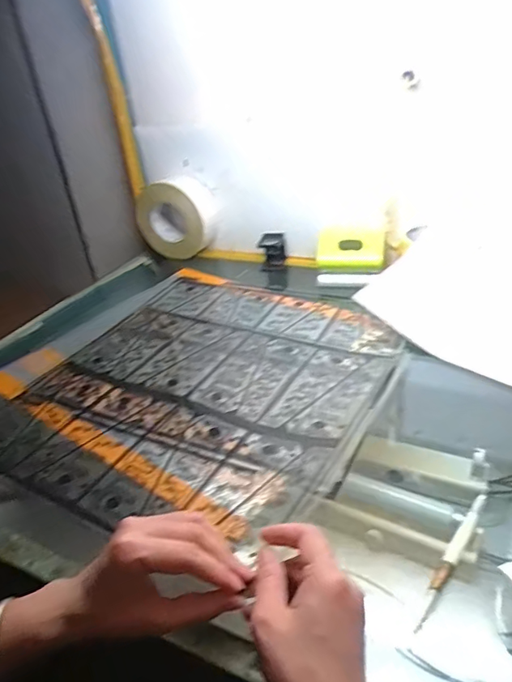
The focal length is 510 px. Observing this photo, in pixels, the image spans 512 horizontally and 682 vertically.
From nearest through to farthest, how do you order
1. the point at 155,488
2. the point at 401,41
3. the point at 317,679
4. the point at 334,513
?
the point at 317,679, the point at 155,488, the point at 334,513, the point at 401,41

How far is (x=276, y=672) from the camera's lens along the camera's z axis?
28.8 cm

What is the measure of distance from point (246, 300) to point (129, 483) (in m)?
0.39

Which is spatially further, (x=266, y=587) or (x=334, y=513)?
(x=334, y=513)

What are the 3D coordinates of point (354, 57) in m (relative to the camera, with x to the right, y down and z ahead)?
(0.150, -0.431, 0.774)

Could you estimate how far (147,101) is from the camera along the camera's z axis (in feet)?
2.89

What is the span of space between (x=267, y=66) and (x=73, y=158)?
2.245 ft

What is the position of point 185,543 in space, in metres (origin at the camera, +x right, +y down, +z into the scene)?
(-0.048, 0.137, 0.344)

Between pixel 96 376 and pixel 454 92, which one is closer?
pixel 96 376

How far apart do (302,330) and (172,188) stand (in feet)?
1.43

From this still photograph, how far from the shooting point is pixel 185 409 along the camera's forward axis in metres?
0.58

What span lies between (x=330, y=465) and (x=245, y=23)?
56.8 cm

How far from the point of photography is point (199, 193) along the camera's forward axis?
0.95 m

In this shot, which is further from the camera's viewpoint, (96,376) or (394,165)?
(394,165)

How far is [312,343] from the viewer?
67.1cm

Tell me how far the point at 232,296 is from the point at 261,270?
10.9 centimetres

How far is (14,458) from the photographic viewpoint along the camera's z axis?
54.6 cm

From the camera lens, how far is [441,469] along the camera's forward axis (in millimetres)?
637

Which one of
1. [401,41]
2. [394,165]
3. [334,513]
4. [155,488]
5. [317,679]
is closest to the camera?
[317,679]

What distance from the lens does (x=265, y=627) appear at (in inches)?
12.07

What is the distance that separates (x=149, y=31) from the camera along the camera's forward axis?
2.245 ft

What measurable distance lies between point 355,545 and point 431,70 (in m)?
0.72

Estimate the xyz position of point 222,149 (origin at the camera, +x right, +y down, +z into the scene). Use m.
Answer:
(-0.059, -0.338, 0.896)
